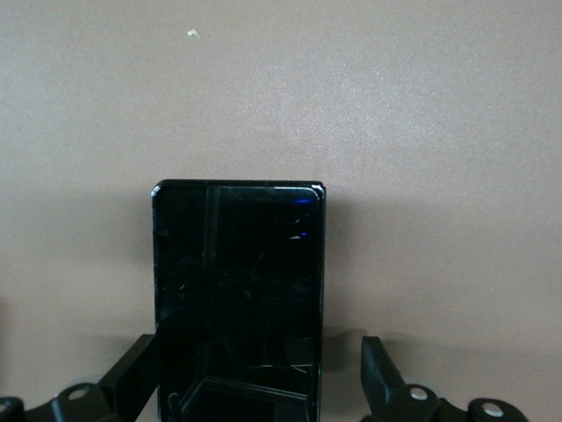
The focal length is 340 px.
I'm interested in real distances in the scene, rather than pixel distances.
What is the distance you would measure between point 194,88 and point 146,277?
0.277ft

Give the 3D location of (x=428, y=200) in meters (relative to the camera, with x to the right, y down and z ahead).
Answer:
(0.060, -0.006, 0.141)

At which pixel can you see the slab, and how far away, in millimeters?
(236, 263), 135 millimeters

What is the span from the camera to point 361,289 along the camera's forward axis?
0.481 feet

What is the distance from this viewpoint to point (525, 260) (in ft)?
0.465

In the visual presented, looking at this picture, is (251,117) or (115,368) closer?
(115,368)

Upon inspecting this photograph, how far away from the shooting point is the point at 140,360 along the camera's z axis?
130 mm

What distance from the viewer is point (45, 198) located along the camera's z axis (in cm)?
14.9

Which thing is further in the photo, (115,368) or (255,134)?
(255,134)

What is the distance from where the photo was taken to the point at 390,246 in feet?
0.472

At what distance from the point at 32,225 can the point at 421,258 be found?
0.565ft

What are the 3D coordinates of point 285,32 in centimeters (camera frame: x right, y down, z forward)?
(0.1, -7.3, 13.6)

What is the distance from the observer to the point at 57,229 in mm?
151

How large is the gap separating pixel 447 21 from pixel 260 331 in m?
0.143

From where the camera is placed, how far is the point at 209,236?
0.134 meters

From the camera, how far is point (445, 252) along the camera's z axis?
0.143 meters

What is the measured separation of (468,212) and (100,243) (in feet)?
0.522

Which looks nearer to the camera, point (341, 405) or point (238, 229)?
point (238, 229)
